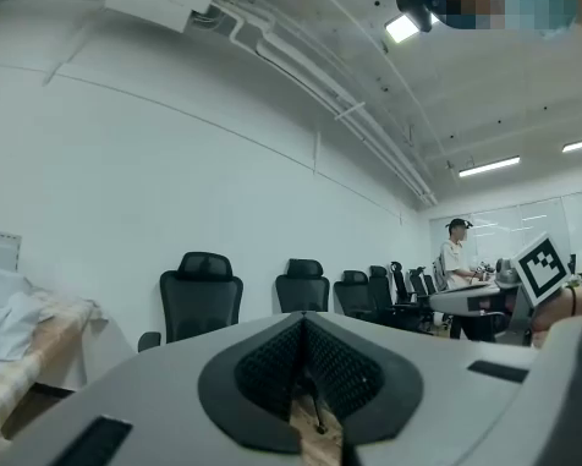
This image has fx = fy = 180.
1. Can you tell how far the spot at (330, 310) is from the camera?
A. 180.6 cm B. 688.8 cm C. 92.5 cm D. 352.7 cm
A
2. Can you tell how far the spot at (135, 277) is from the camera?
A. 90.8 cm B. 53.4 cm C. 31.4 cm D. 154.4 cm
A
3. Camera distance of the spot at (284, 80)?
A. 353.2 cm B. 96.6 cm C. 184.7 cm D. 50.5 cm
C
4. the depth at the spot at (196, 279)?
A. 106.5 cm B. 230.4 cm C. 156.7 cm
A
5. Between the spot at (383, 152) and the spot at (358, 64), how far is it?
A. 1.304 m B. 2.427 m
A
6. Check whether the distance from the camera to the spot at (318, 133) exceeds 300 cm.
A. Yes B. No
B
